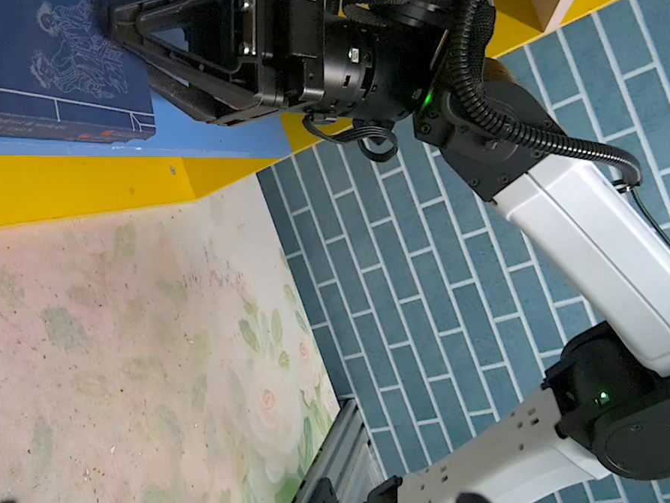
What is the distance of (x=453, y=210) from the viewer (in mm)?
816

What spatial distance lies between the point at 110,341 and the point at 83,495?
113 millimetres

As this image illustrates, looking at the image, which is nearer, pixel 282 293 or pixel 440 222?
pixel 282 293

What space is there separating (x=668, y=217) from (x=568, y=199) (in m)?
0.521

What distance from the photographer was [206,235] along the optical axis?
61.3 centimetres

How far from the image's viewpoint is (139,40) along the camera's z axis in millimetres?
216

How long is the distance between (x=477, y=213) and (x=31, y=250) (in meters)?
0.632

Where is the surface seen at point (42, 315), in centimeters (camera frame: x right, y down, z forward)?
(-22.4, 4.7, 35.4)

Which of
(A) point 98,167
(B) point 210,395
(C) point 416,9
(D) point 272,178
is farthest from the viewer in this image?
(D) point 272,178

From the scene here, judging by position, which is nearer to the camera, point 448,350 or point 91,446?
point 91,446

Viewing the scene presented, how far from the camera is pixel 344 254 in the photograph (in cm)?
87.1

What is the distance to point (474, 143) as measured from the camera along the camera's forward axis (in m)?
0.297

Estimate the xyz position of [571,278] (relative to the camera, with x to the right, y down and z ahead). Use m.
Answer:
(0.142, 0.015, 0.352)

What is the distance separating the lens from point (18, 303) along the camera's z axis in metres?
0.335

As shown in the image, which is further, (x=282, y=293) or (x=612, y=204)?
(x=282, y=293)

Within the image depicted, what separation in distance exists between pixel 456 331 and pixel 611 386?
0.441 meters

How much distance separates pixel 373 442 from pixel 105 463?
24.15 inches

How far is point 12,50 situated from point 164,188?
1.219 ft

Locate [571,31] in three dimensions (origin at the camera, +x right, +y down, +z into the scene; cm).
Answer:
(30.5, -27.5, 73.7)

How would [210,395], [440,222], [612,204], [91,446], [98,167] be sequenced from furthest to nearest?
[440,222]
[210,395]
[98,167]
[91,446]
[612,204]

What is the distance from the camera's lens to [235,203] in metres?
0.712

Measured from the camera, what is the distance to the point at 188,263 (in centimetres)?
55.6

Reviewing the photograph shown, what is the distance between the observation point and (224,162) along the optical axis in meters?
0.584
